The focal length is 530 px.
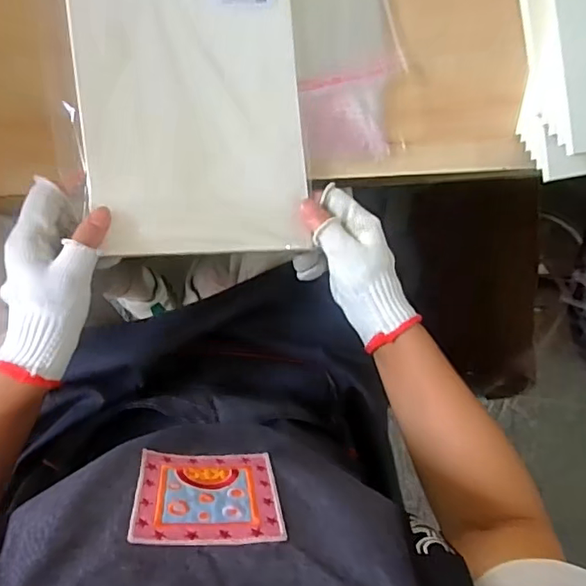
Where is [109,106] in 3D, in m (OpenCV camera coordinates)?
(-0.141, -0.140, 0.404)

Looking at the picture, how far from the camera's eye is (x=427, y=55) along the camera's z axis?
1.714 feet

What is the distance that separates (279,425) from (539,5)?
41.5 cm

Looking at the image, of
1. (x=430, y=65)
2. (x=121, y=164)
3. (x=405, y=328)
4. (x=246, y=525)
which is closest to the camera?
(x=246, y=525)

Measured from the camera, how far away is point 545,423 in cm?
150.7

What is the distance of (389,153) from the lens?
511mm

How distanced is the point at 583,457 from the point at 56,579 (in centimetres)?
161.8

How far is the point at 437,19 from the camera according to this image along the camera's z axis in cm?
51.6

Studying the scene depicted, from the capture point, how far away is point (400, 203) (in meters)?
1.176

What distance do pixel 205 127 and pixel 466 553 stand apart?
39.3 centimetres

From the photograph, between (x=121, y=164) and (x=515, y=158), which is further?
(x=515, y=158)

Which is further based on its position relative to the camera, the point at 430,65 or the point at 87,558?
the point at 430,65

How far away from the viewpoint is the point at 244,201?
0.442 meters

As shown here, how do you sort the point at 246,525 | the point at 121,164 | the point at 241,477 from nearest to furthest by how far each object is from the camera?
the point at 246,525 → the point at 241,477 → the point at 121,164

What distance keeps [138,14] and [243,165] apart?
14.1 centimetres

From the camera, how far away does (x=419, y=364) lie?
1.463ft

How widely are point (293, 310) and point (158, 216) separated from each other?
0.600 feet

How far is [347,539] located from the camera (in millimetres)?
266

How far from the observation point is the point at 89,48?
406 millimetres

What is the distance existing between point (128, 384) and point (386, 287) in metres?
0.260

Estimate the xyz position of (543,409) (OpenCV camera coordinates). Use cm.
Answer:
(66.1, 32.0, 147.7)

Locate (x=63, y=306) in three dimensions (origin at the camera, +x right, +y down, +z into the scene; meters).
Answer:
(-0.160, 0.010, 0.355)
